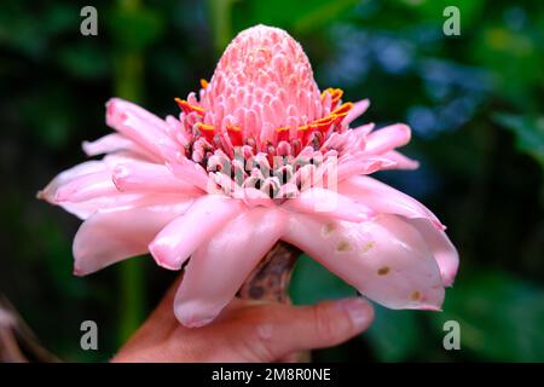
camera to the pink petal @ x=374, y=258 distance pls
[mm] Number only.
499
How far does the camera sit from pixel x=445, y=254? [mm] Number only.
530
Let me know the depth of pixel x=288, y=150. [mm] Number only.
511
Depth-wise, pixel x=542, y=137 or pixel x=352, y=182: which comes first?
pixel x=352, y=182
